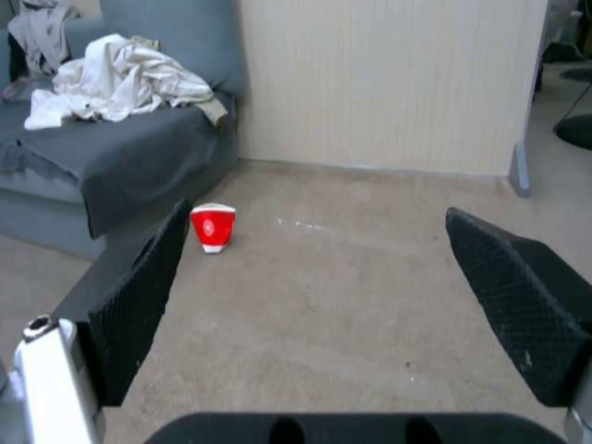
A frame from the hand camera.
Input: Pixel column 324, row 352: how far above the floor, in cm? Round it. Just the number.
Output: 0
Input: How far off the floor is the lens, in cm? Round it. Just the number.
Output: 48
